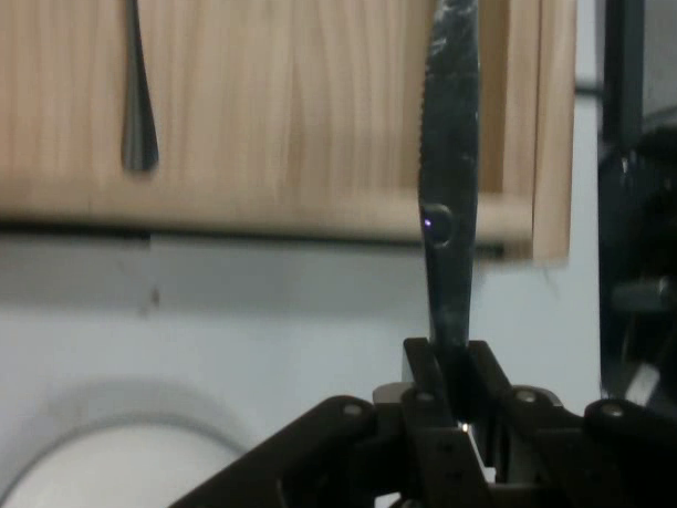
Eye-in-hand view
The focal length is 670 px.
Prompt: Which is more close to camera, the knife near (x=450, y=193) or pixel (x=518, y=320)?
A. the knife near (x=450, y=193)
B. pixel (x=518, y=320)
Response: A

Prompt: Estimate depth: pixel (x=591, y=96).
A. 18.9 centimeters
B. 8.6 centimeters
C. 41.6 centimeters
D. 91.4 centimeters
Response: C

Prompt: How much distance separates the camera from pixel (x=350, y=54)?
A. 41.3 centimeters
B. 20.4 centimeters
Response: A

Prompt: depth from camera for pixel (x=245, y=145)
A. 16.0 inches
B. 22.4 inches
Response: A

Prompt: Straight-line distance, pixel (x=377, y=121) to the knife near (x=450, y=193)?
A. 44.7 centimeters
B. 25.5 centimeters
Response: B

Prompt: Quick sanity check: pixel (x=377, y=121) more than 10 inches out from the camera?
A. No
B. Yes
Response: B

